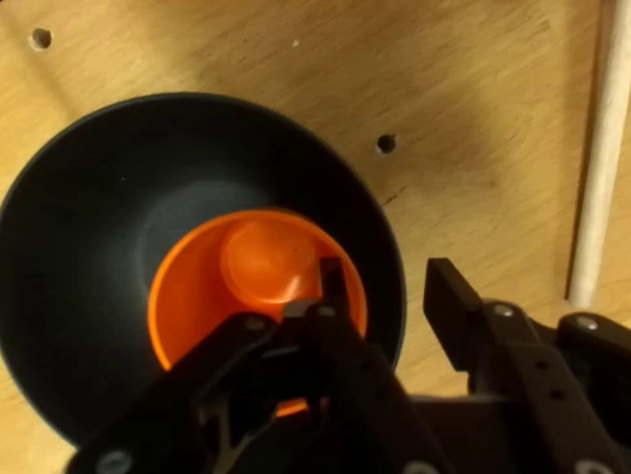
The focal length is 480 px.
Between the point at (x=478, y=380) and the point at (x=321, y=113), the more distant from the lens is the point at (x=321, y=113).
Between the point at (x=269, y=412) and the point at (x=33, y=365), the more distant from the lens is the point at (x=33, y=365).
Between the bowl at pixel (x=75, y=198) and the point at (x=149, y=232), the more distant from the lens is the point at (x=149, y=232).
